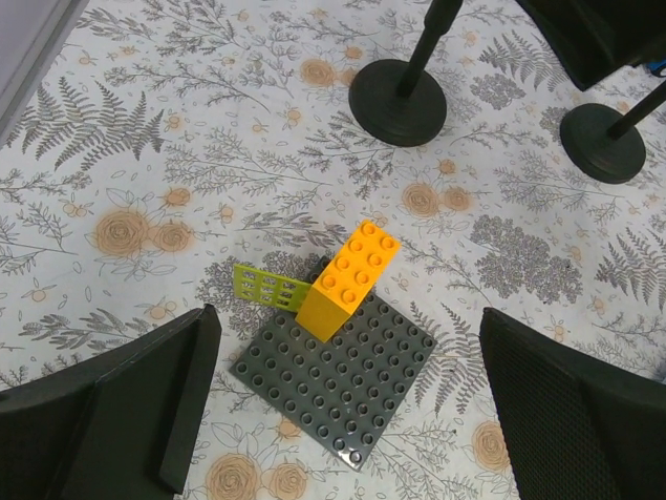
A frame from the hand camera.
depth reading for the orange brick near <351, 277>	29.6 centimetres
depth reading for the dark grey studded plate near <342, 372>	36.6 centimetres
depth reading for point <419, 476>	35.5 centimetres
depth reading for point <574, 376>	8.4 centimetres
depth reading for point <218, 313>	37.7 centimetres
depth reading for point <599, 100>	57.3 centimetres
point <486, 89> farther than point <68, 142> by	12.7 centimetres
